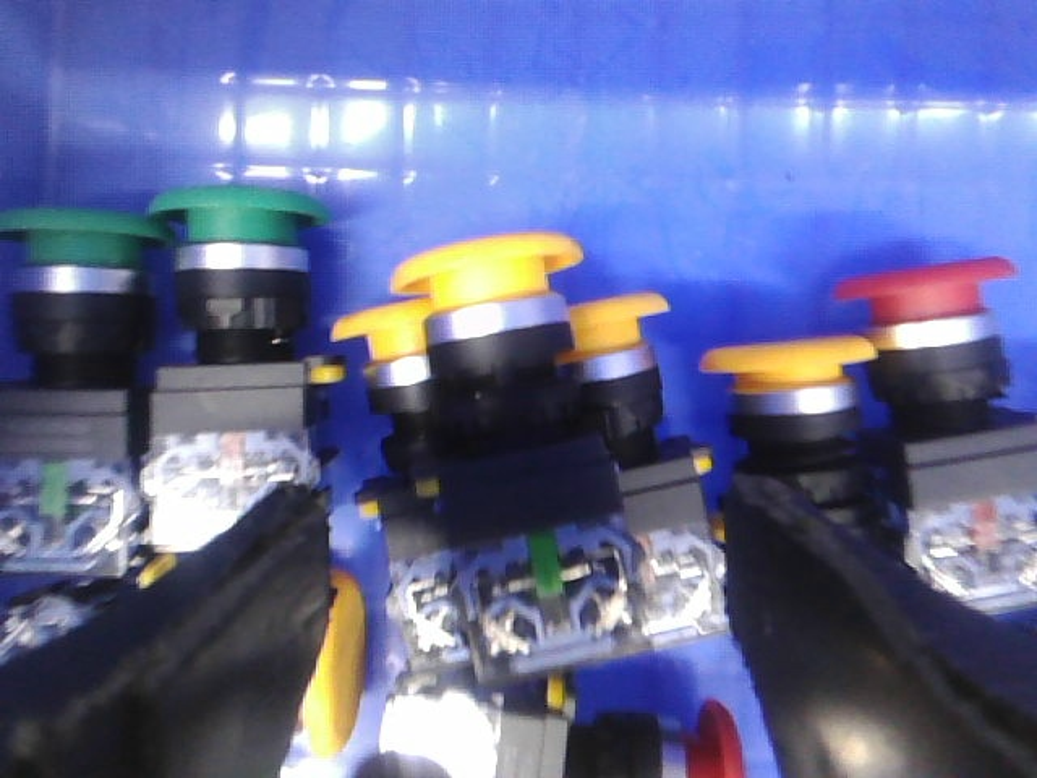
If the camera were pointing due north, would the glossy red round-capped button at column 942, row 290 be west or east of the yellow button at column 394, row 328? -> east
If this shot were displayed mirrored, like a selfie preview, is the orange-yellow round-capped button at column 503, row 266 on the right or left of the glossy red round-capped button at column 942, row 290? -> right
